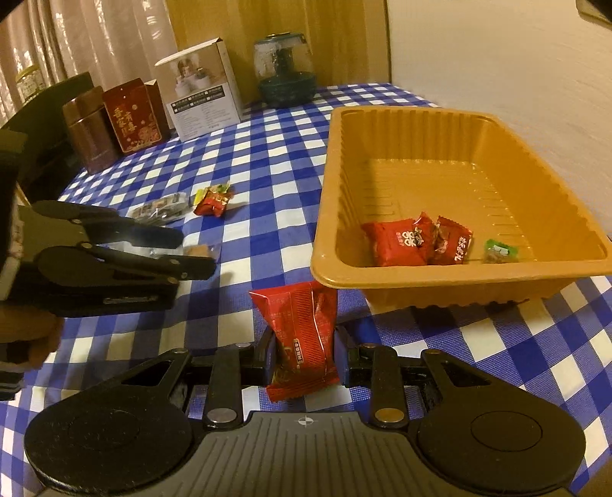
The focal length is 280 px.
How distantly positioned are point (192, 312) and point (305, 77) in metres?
0.51

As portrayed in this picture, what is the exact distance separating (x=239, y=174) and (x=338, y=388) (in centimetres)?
30.2

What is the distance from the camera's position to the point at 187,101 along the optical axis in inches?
18.02

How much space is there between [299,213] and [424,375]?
223mm

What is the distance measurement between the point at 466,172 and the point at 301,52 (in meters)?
0.40

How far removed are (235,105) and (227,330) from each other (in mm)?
466

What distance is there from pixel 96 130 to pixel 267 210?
50.9 centimetres

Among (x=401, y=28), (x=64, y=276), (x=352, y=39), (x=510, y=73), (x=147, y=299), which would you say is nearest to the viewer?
(x=64, y=276)

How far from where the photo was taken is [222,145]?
0.45 meters

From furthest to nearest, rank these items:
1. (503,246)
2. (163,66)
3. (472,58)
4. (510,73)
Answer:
(163,66) > (472,58) > (510,73) > (503,246)

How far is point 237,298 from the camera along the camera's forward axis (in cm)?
21.8

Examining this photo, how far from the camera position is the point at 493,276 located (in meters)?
0.12

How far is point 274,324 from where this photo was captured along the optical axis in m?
0.13

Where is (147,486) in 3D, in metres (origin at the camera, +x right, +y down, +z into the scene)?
(-0.027, 0.039, 0.033)

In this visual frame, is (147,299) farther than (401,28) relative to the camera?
No

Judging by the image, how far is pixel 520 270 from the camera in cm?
11.8

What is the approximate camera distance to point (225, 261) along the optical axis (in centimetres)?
24.9

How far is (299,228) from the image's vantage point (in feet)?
0.87

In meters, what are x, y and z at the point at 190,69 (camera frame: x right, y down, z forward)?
(-0.211, -0.362, 0.411)

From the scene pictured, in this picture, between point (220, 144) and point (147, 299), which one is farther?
point (220, 144)

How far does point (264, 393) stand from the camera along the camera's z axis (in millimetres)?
162

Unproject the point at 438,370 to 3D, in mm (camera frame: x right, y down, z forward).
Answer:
(39, 31, 74)

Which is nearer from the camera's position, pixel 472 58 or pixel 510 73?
pixel 510 73
